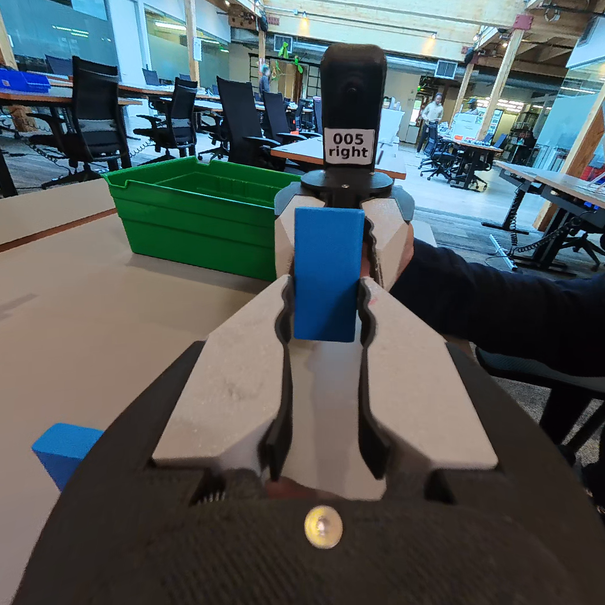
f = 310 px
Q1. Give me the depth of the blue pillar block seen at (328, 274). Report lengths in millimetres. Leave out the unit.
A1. 134

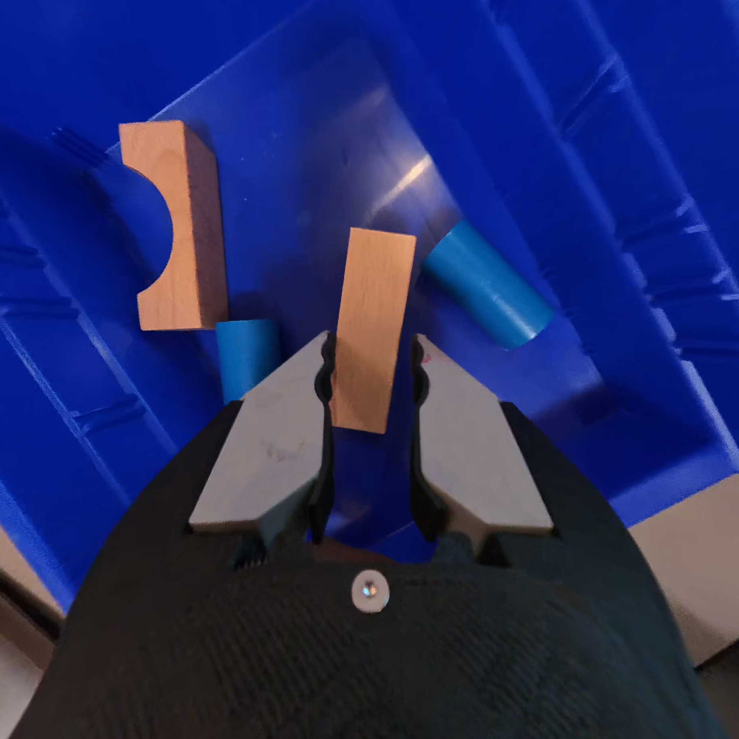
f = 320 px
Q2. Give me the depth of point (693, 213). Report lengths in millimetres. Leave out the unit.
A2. 92

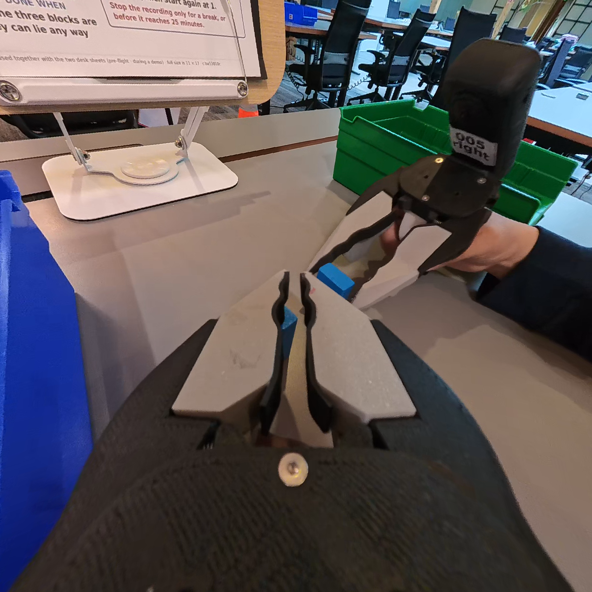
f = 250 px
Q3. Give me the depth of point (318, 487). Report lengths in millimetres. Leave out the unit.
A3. 47

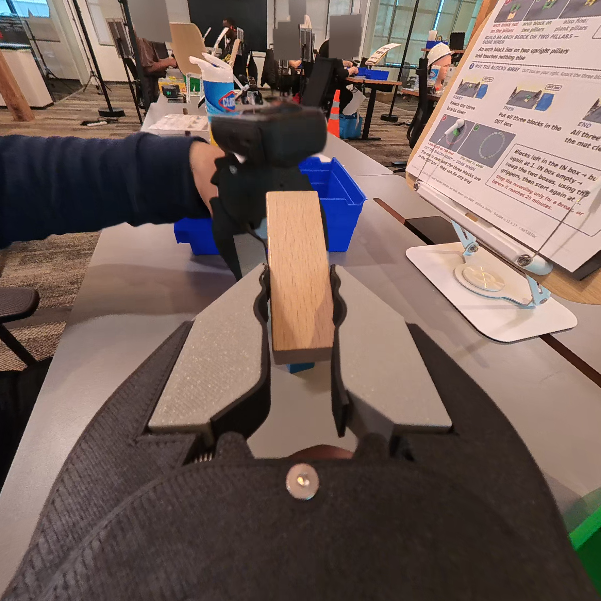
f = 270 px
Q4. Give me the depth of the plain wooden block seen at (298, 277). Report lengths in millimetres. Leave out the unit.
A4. 129

